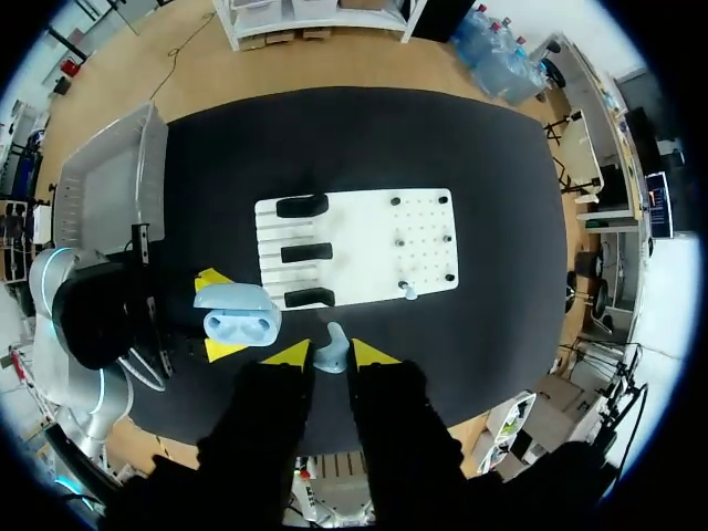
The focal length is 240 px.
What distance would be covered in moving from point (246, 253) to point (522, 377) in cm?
64.8

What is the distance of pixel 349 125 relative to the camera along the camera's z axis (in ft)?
1.048

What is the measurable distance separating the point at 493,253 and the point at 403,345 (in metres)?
0.226

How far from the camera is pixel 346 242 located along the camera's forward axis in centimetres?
32.0

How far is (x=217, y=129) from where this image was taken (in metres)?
0.301

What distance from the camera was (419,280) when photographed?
33.2cm

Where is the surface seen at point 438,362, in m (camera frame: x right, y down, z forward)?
(0.171, 0.181, 0.352)

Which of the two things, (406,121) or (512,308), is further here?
(512,308)

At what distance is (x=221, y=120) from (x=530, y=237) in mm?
613

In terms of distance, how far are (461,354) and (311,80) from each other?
139.6 cm

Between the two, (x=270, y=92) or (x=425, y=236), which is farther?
(x=270, y=92)

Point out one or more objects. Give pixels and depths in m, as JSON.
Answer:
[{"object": "open case", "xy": [241, 321], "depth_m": 0.129}]

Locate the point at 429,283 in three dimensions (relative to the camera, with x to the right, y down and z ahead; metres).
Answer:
(0.135, 0.039, 0.334)

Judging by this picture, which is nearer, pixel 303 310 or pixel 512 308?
pixel 303 310

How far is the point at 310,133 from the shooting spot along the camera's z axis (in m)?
0.315

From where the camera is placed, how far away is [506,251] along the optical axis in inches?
13.88

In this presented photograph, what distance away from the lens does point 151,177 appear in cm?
25.6

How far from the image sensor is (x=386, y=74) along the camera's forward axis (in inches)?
41.21
